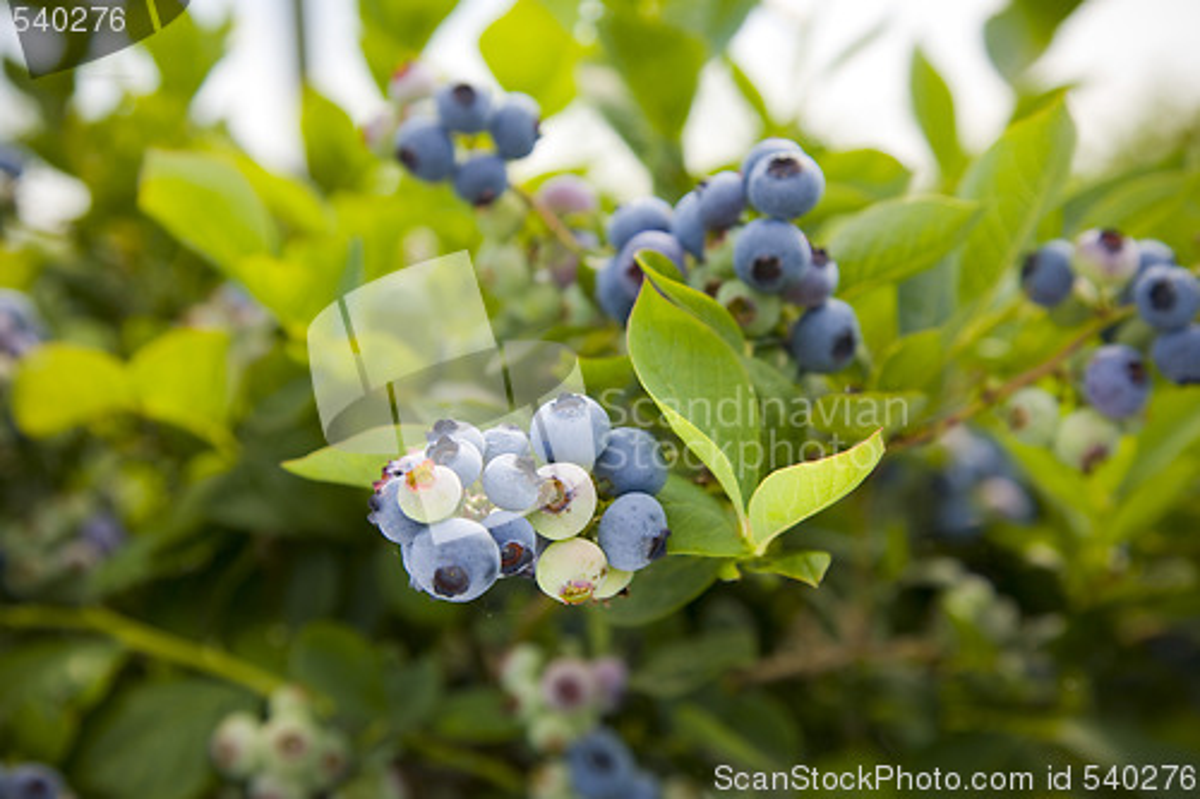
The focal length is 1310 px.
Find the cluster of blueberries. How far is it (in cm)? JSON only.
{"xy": [526, 505], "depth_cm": 22.3}
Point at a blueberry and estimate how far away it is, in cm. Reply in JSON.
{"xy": [454, 560], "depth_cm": 22.0}
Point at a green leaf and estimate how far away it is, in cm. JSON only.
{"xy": [699, 389], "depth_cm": 24.8}
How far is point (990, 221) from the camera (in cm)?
32.7
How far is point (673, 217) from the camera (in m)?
0.307
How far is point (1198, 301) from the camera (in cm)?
31.5
